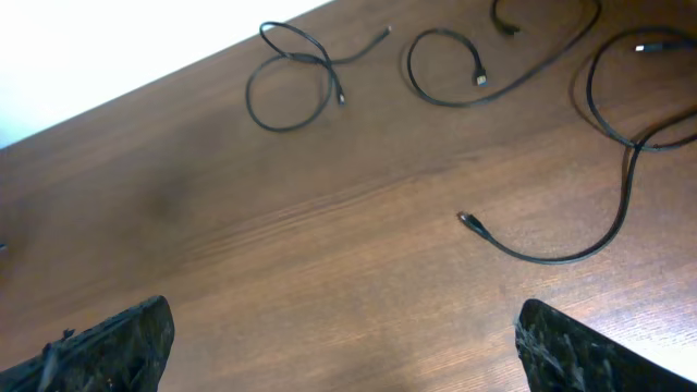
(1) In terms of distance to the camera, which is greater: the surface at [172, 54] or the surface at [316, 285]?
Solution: The surface at [172, 54] lies farther out.
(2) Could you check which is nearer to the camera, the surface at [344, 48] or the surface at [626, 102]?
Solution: The surface at [626, 102] is nearer the lens.
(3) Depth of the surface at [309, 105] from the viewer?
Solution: Roughly 61.4 centimeters from the viewpoint.
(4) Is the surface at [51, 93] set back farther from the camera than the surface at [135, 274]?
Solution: yes
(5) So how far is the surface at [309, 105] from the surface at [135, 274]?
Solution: Around 40.8 centimeters.
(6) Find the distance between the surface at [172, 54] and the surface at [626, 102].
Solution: It's about 77.3 centimeters.
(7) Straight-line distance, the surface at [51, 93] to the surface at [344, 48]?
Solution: My estimate is 58.3 centimeters.
